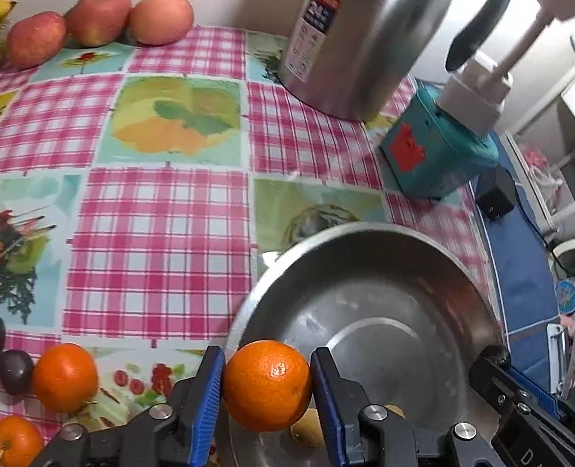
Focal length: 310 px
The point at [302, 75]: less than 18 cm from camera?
nope
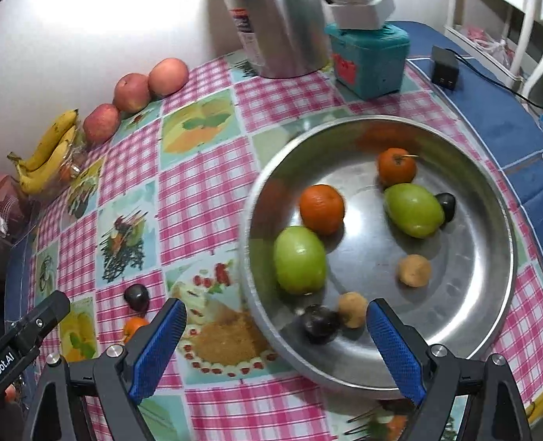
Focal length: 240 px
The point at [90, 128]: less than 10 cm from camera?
nope
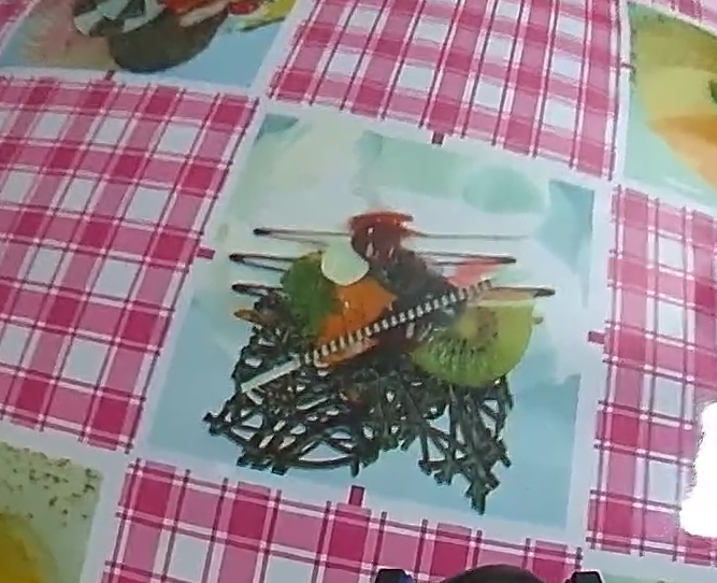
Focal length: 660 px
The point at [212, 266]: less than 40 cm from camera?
yep
